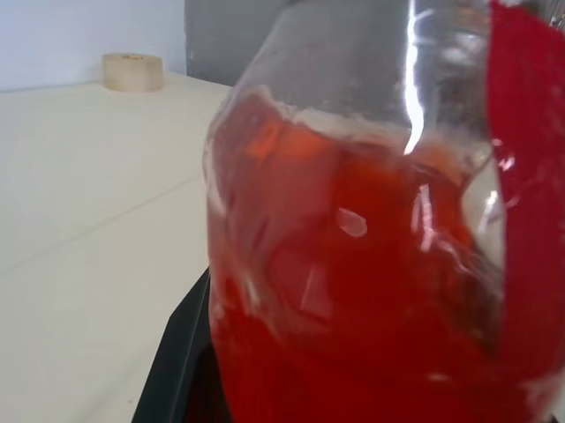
Input: Tell me the distance from the camera to the surface at (104, 214). Answer in mm.
Output: Roughly 277 mm from the viewpoint.
Input: how far away is the surface at (147, 56) from the surface at (190, 14)
Answer in mm.
Output: Just about 192 mm.
Input: how far the surface at (61, 242) from the surface at (104, 214)
Answer in mm.
Output: About 42 mm, straight-line.
Input: Can you measure the surface at (206, 312) to the surface at (204, 346) in mm?
Output: About 8 mm, straight-line.
Input: Checking: how far is the surface at (190, 14) from my camera right now in mm?
Output: I'd estimate 765 mm.
Input: Looking at this photo, what's the depth of the surface at (116, 220) in mm?
Output: Its depth is about 271 mm.
Input: What depth does the camera see the surface at (204, 346) at in mm?
Output: It's about 66 mm away.
